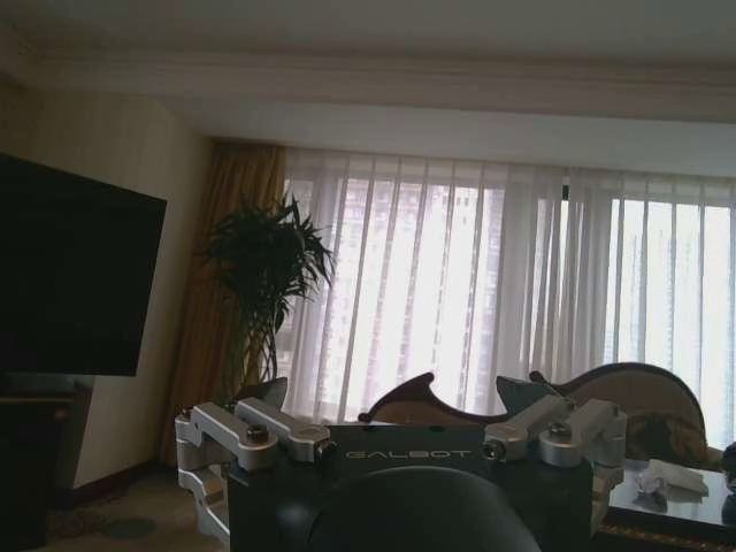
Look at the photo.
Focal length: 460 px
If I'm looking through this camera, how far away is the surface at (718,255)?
Looks like 2855 millimetres.
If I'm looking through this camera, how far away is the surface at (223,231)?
Looks like 2335 millimetres.
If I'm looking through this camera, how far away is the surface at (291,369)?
Looks like 3010 millimetres.
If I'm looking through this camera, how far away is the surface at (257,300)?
Looks like 2381 millimetres.
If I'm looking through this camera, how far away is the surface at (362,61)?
Looks like 2330 millimetres.
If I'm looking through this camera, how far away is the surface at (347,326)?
Looks like 3050 millimetres.
